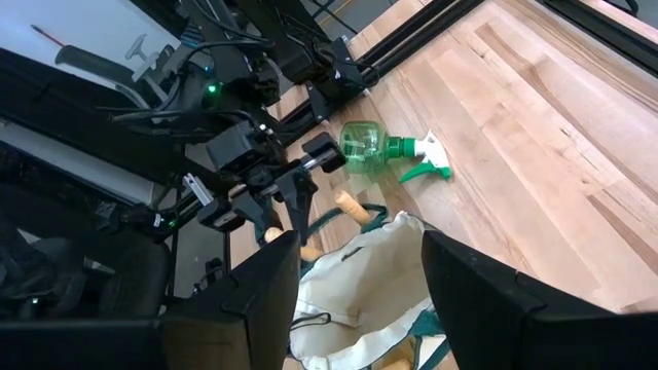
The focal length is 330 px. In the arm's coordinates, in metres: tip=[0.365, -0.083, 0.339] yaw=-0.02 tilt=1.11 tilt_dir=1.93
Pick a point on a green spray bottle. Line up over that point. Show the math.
Green spray bottle: pixel (368, 147)
Going straight down, the gripper lands at: (547, 362)
Error right in the picture ≈ -0.142 m
Error up in the picture ≈ 0.307 m
Picture right, in the arm's axes = (cos(yaw), sin(yaw)) = (cos(-0.02), sin(-0.02)) = (1.000, -0.020)
Picture up, in the arm's axes = (-sin(yaw), cos(yaw)) = (0.020, 1.000)
Move = error right × picture right + error up × picture up = -0.142 × (1.000, -0.020) + 0.307 × (0.020, 1.000) = (-0.136, 0.310) m
Goal = tip + move = (0.365, -0.083) + (-0.136, 0.310) = (0.229, 0.227) m
Distance to move = √((-0.136)² + 0.310²) = 0.339 m
Lined up to begin with (within 0.02 m)? 0.339 ≥ 0.02, so no
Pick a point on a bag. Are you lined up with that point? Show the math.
Bag: pixel (366, 325)
Going straight down, the gripper lands at: (547, 362)
Error right in the picture ≈ -0.202 m
Error up in the picture ≈ 0.060 m
Picture right, in the arm's axes = (cos(yaw), sin(yaw)) = (cos(-0.02), sin(-0.02)) = (1.000, -0.020)
Picture up, in the arm's axes = (-sin(yaw), cos(yaw)) = (0.020, 1.000)
Move = error right × picture right + error up × picture up = -0.202 × (1.000, -0.020) + 0.060 × (0.020, 1.000) = (-0.201, 0.064) m
Goal = tip + move = (0.365, -0.083) + (-0.201, 0.064) = (0.164, -0.019) m
Distance to move = √((-0.201)² + 0.064²) = 0.211 m
Lined up (within 0.02 m)? 0.211 ≥ 0.02, so no
